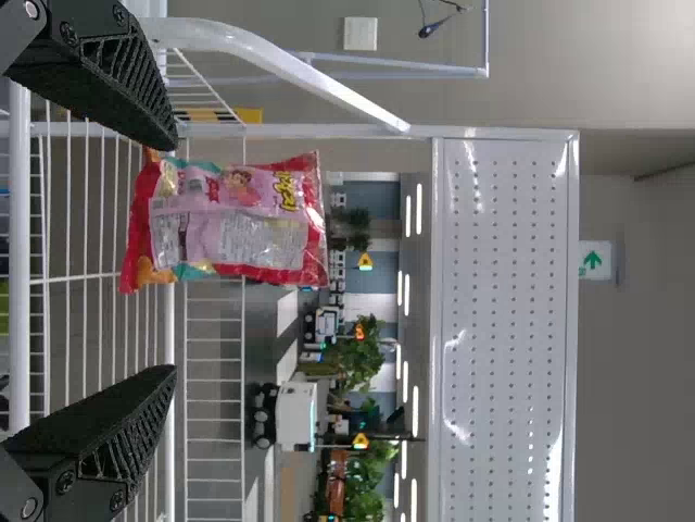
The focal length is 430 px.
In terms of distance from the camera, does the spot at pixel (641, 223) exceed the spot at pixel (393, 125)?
Yes
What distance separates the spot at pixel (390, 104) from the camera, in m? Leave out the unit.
1.55
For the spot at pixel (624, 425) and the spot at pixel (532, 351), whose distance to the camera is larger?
spot at pixel (624, 425)
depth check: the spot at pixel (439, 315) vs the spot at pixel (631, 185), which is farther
spot at pixel (631, 185)
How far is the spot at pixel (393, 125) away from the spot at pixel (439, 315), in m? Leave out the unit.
0.25
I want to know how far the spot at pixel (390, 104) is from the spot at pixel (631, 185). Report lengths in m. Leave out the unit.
1.61
